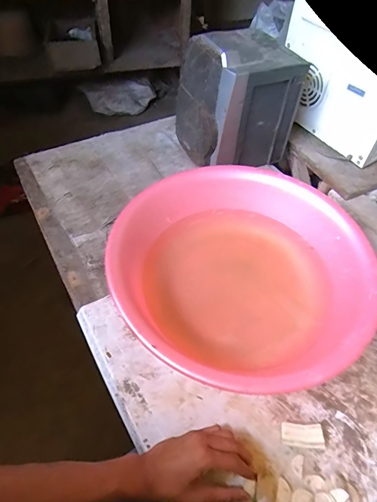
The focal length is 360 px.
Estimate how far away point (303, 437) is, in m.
0.490
